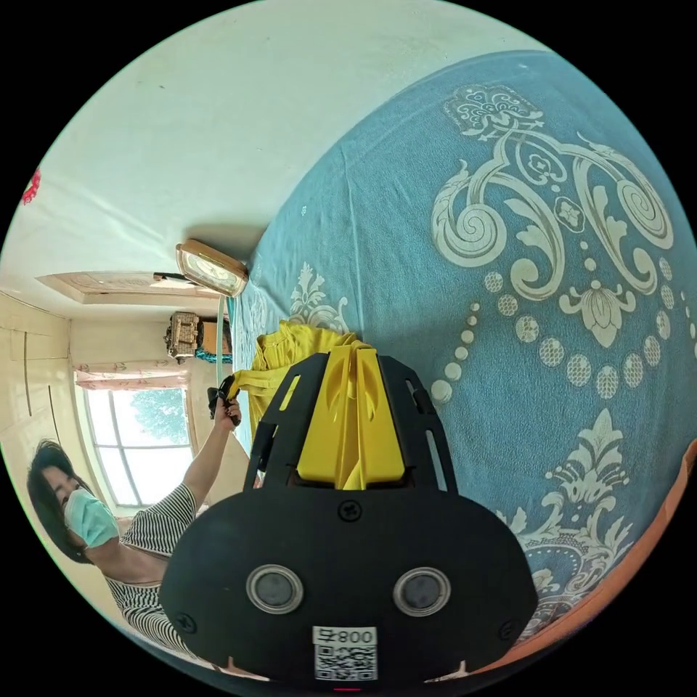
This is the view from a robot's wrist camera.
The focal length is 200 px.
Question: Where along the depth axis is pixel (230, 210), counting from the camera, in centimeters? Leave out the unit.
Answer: 57.1

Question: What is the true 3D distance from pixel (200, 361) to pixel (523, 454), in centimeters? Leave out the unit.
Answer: 405.9

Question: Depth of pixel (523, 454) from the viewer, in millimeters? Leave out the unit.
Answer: 125

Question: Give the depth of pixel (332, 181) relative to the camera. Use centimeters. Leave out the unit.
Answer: 33.9

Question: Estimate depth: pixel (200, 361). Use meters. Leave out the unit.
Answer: 3.034

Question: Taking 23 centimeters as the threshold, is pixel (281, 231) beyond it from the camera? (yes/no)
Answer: yes

